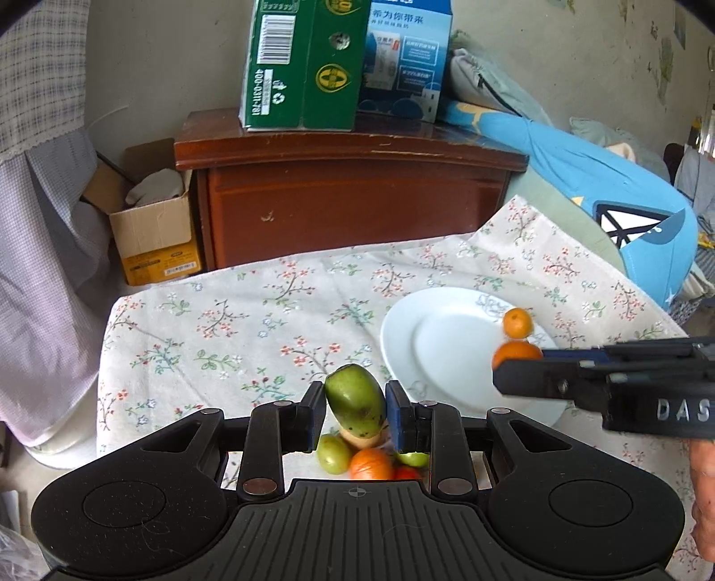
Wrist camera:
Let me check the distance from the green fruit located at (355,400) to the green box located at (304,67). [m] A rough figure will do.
Between the green fruit located at (355,400) and the green box located at (304,67), the distance is 0.30 m.
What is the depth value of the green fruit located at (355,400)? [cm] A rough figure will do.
The green fruit located at (355,400) appears at a camera distance of 14 cm.
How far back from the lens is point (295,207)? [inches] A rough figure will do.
Looking through the camera, point (295,207) is about 14 in away.
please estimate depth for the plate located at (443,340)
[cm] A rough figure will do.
The z-distance from the camera to the plate located at (443,340) is 33 cm.
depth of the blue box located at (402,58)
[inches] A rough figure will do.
From the lens, the blue box located at (402,58) is about 19 in away.
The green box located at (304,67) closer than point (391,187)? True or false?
true
